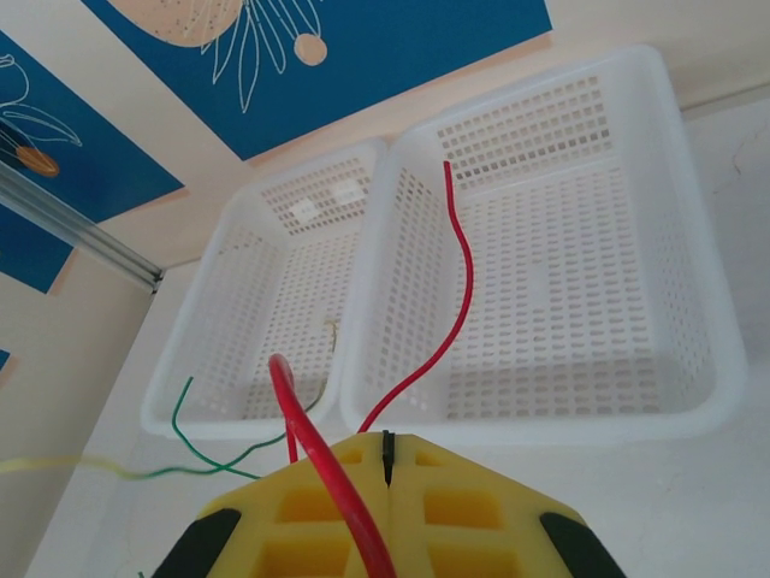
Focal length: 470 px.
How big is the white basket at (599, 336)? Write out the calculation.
Real size: about 26.7 cm
Edge pixels: (349, 327), (708, 228)
Size in the image = sqrt((708 - 349)^2 + (327 - 228)^2) = 372 px
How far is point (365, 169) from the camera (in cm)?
57.7
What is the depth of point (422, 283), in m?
0.475
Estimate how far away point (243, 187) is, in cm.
65.7
